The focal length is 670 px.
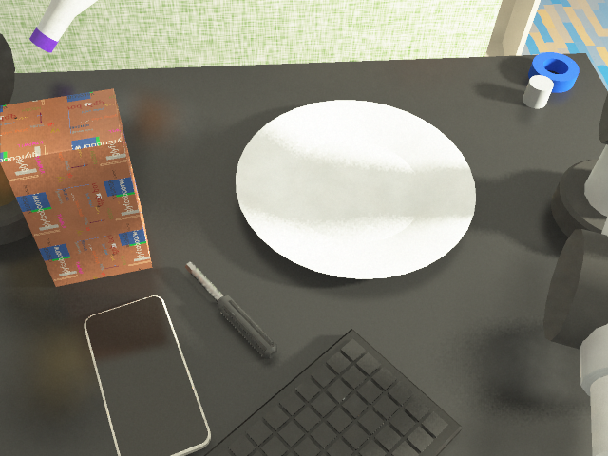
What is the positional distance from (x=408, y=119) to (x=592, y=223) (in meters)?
0.239

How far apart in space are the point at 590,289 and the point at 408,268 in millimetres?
216

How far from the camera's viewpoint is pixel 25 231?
2.249 ft

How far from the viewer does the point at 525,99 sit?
2.799 ft

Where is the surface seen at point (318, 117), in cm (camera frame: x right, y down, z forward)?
(1.8, -13.3, 80.7)

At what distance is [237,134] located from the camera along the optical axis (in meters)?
0.803

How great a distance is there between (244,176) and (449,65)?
34.5 cm

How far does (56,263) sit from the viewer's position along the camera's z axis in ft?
2.074

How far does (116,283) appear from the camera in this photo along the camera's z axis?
0.665 metres

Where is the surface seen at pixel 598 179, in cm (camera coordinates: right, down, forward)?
(29.8, -5.0, 69.0)

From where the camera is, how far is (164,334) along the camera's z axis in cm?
62.3

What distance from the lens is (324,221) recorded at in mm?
720

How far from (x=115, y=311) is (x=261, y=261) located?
15.3 centimetres

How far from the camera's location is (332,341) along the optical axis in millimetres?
635

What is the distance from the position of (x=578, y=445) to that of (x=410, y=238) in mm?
246

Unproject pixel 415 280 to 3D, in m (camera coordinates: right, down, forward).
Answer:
(0.113, 0.053, 0.682)

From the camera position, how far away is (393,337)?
64.1 cm

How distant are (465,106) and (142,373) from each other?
0.513m
